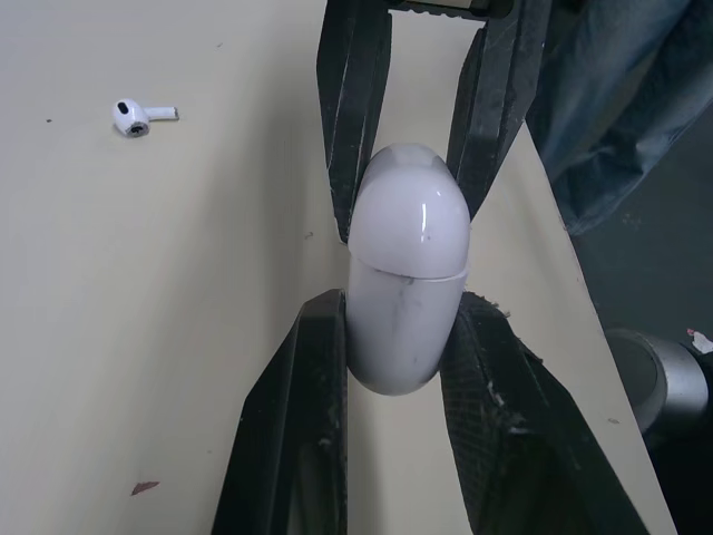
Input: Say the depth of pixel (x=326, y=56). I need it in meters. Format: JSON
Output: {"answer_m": 0.096}
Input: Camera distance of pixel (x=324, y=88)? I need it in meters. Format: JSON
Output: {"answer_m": 0.096}
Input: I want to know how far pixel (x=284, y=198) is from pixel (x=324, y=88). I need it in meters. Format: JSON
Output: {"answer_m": 0.115}
